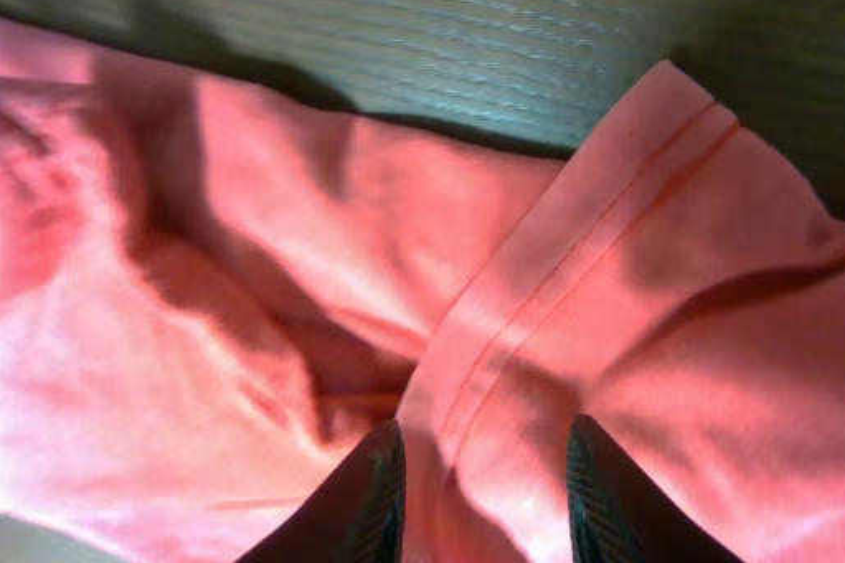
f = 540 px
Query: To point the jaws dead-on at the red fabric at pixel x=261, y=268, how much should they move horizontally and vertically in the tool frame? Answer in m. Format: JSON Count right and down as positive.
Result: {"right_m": -0.054, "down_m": -0.016}
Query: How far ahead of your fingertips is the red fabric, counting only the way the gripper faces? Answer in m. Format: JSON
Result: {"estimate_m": 0.045}
